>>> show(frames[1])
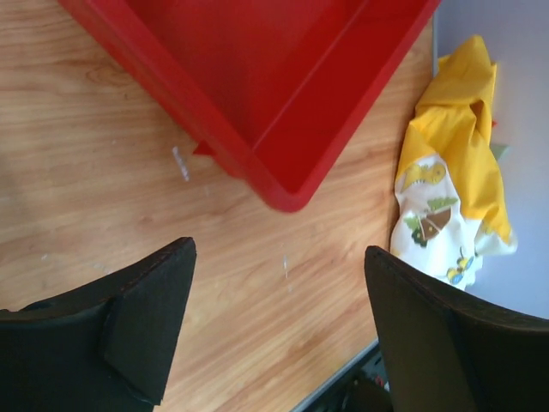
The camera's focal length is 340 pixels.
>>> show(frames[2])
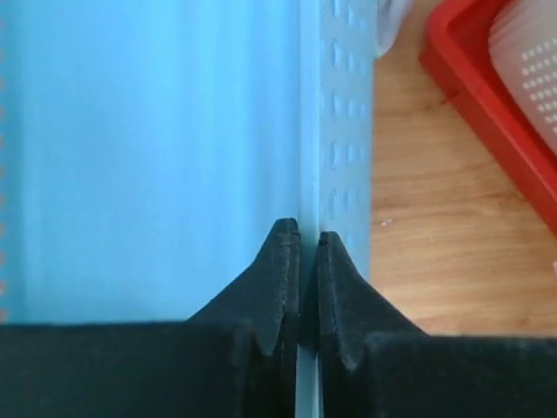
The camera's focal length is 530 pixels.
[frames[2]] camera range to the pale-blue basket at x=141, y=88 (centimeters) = 24.4
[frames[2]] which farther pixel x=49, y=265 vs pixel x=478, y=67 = pixel x=478, y=67
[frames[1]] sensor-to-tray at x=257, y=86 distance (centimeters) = 27.7
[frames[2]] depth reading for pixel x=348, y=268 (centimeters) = 10.9
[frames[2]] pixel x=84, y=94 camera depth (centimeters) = 25.3
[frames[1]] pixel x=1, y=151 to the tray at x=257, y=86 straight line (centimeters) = 17.9
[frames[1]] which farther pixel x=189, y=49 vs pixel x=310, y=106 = pixel x=310, y=106
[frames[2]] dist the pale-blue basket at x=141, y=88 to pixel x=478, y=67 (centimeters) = 29.8
